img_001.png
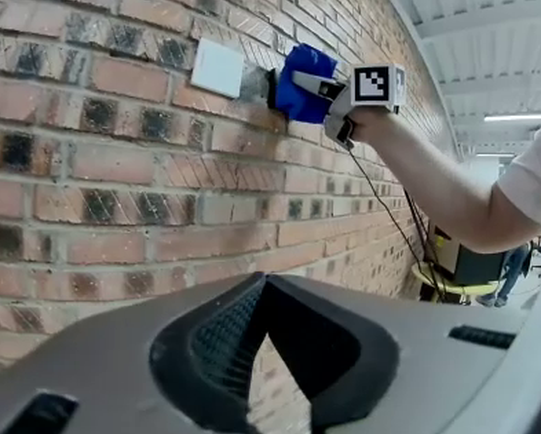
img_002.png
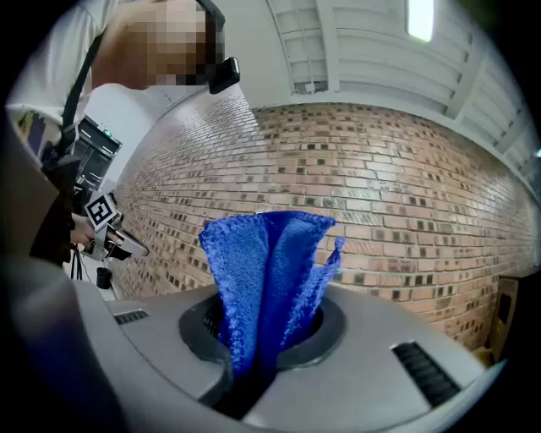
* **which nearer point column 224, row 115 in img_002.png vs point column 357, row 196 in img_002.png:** point column 357, row 196 in img_002.png
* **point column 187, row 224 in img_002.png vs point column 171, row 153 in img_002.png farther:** point column 171, row 153 in img_002.png
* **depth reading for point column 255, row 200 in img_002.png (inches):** 26.4
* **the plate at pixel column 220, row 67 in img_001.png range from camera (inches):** 11.3
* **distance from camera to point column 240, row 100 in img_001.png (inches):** 13.0
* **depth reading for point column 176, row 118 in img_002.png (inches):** 71.8
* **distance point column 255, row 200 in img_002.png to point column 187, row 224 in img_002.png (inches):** 20.0
